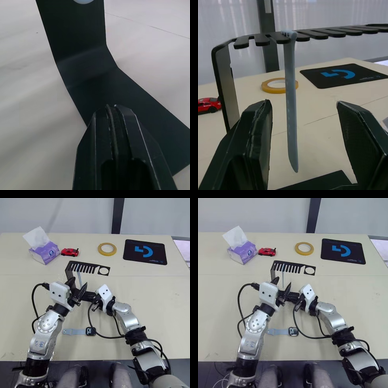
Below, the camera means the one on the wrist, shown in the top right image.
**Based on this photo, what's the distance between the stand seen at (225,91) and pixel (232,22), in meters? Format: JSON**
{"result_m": 0.733}

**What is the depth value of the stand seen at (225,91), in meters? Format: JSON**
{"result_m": 0.077}

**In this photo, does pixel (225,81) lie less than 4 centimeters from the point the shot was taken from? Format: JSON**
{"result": false}

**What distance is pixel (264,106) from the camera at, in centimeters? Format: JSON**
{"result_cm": 8.1}

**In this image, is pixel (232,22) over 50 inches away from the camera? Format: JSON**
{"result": false}

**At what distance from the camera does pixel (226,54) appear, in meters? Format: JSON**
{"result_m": 0.083}

